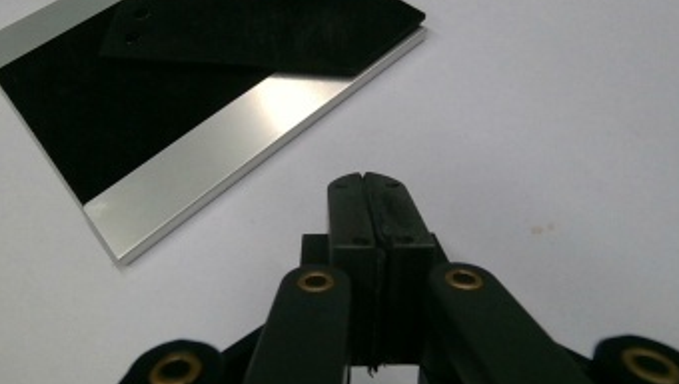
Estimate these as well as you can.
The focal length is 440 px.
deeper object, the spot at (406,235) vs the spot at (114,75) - the spot at (114,75)
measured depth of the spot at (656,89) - 0.178 meters
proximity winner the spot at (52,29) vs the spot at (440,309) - the spot at (440,309)
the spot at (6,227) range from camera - 0.161 meters
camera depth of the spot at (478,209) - 0.155 meters
